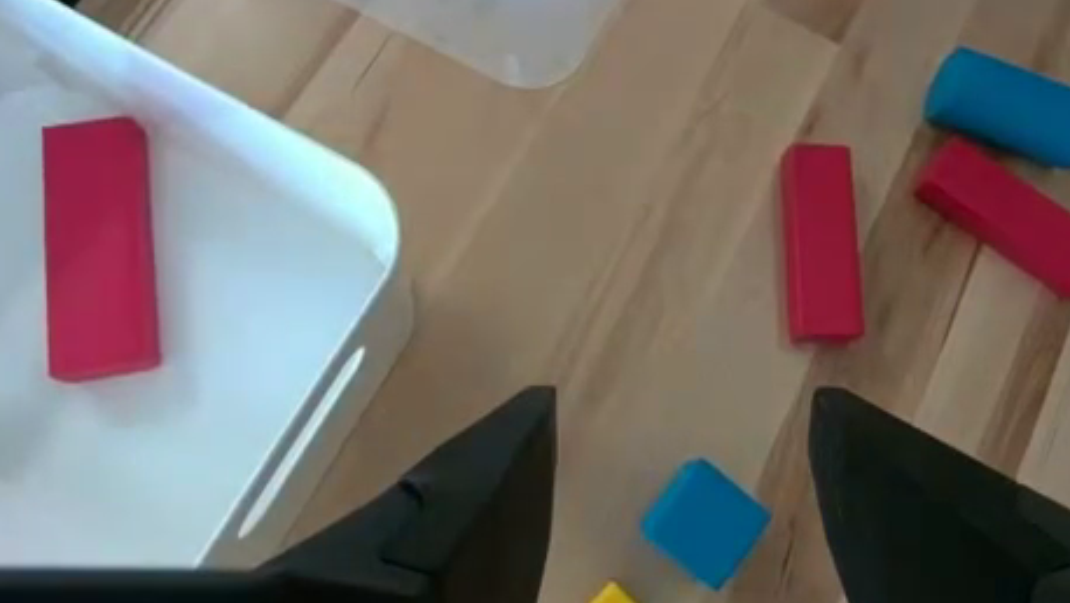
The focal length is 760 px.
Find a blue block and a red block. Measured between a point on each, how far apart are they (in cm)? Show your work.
Blue block: pixel (706, 520), depth ~ 24.1 cm
Red block: pixel (99, 232), depth ~ 25.9 cm
Gap in the image plane ~ 22.8 cm
Depth gap = 25.9 - 24.1 = 1.8 cm
Distance = sqrt(gap in the image plane**2 + depth gap**2) = sqrt(22.8**2 + 1.8**2) = 22.9 cm
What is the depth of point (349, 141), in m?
0.29
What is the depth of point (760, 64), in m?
0.32
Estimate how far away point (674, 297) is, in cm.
29.0
